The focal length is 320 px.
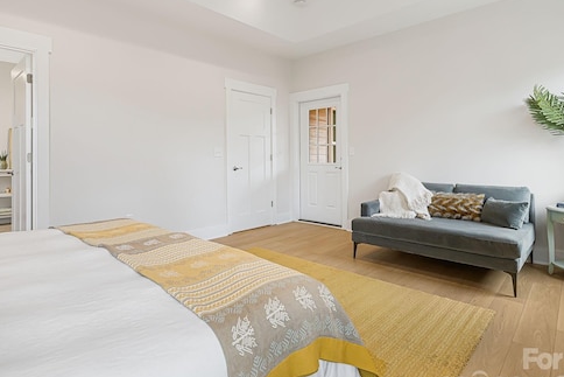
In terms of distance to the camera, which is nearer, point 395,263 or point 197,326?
point 197,326

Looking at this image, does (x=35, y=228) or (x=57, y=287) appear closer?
(x=57, y=287)

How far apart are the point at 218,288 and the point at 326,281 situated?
1.91 metres

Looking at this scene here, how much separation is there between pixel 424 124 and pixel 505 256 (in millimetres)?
1891

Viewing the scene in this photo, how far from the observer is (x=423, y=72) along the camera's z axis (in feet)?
12.9

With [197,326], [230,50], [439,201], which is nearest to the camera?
[197,326]

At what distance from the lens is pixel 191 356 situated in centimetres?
77

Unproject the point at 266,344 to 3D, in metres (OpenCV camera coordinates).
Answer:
(-0.05, 0.43, 0.93)

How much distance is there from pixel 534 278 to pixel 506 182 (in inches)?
38.9

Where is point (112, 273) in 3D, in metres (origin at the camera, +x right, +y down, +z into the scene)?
(-0.65, 0.32, 1.24)

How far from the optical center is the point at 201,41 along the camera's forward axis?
13.2 ft

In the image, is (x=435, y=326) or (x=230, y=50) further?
(x=230, y=50)

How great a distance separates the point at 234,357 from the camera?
33.3 inches

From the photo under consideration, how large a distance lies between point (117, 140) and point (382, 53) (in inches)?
136

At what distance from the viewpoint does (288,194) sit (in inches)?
216

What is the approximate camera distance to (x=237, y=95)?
4.53 meters

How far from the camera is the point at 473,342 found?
1.99 metres

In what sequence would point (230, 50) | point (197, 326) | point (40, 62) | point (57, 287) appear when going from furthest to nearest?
point (230, 50) → point (40, 62) → point (57, 287) → point (197, 326)

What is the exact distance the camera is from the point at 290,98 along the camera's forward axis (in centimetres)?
530

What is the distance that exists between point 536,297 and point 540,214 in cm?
110

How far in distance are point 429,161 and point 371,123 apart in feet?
3.04

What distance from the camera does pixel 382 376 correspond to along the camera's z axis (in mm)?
1688

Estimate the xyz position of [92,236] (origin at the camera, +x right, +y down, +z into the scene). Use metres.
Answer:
(-1.06, 0.26, 1.79)
